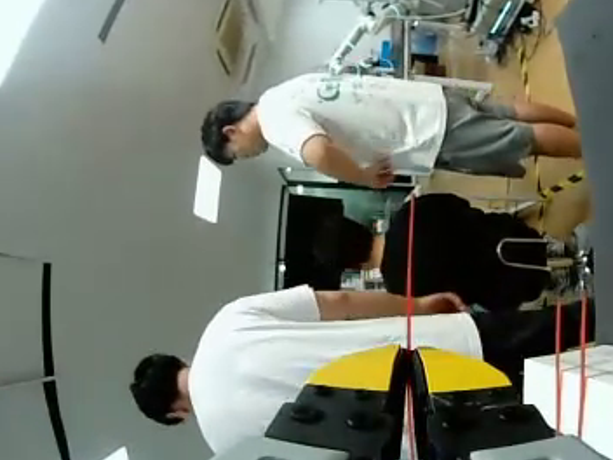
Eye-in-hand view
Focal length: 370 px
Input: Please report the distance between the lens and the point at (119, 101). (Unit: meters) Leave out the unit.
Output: 2.111
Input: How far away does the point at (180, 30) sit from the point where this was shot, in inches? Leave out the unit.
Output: 103.2
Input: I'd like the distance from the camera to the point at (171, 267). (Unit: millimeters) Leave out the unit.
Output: 3089
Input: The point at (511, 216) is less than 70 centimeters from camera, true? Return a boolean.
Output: False
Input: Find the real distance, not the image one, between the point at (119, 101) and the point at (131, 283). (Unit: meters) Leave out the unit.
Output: 1.232
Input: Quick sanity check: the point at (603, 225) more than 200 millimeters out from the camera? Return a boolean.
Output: True
